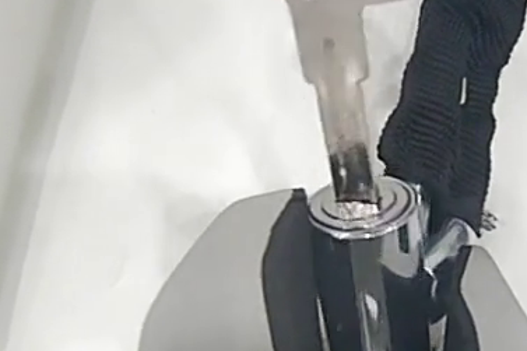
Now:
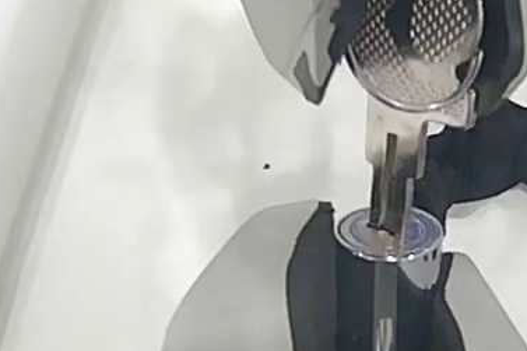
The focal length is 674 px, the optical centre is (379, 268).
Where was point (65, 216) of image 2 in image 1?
out of view
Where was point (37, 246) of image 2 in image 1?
out of view
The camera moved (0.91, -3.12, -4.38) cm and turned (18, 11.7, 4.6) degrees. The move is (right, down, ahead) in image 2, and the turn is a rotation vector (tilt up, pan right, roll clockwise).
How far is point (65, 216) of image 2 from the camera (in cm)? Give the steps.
In image 1: out of view, so can't triangulate
Estimated depth ~ 20.4 cm
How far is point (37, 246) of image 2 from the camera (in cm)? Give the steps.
In image 1: out of view, so can't triangulate
Estimated depth ~ 19.8 cm
